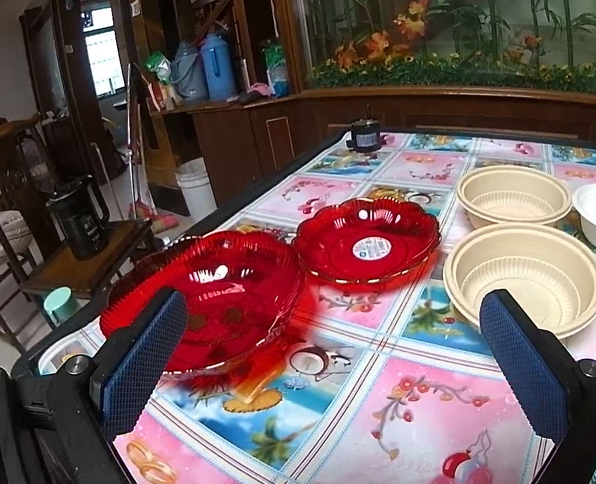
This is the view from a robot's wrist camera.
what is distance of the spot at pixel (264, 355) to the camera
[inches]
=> Estimated at 11.7 inches.
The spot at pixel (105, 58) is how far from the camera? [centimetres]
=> The spot at pixel (105, 58) sits about 399.9 centimetres away.
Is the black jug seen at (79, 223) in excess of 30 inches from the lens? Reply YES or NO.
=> YES
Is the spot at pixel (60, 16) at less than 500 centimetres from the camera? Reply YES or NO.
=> YES
